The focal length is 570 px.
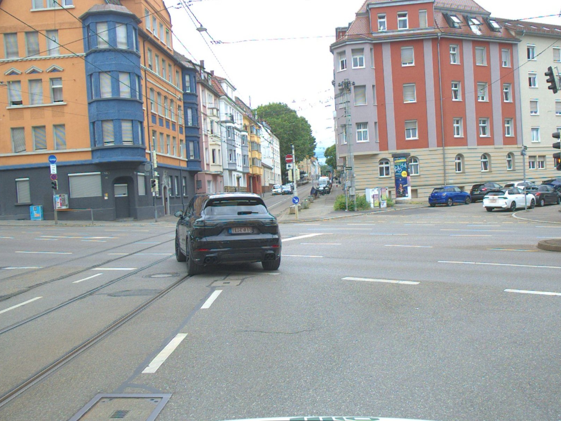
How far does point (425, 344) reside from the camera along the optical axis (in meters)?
6.28

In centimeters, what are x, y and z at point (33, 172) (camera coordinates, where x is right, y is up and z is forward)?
(-1845, 273, 4312)

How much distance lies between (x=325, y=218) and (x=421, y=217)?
5.32m

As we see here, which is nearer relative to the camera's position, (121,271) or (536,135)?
(121,271)

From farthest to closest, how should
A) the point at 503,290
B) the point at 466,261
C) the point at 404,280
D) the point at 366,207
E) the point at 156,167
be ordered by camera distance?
the point at 156,167 > the point at 366,207 > the point at 466,261 > the point at 404,280 > the point at 503,290

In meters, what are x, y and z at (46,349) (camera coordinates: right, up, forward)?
(-2.59, -1.47, 6.41)

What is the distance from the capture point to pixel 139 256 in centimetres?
1670

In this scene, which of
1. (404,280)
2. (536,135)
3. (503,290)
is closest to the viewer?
(503,290)

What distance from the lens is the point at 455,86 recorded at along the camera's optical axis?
53657 mm

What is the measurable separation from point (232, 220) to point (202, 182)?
56.1 metres

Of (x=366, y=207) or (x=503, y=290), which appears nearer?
(x=503, y=290)

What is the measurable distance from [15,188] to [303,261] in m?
36.1

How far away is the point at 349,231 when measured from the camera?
2244 centimetres

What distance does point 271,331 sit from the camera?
6878 mm

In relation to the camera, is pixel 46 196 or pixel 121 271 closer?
pixel 121 271

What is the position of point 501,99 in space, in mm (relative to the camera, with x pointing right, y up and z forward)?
(22079, 10516, 55583)

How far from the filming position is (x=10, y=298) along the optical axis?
417 inches

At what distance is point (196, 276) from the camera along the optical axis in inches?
467

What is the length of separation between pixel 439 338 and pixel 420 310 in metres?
1.60

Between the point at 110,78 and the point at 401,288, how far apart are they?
36457mm

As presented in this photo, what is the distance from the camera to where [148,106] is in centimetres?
4773

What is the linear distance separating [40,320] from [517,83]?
2256 inches

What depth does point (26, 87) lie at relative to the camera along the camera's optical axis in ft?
140
